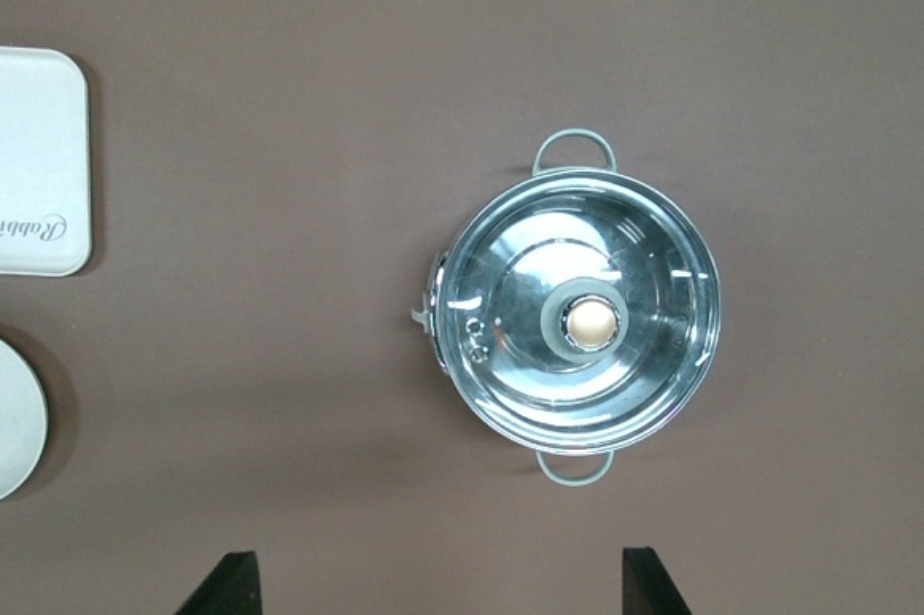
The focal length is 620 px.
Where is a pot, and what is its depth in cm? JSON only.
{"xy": [578, 328], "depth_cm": 47.2}
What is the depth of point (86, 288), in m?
0.632
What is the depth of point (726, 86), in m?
0.625
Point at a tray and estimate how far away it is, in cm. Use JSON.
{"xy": [26, 161], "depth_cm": 61.1}
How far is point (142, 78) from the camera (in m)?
0.608
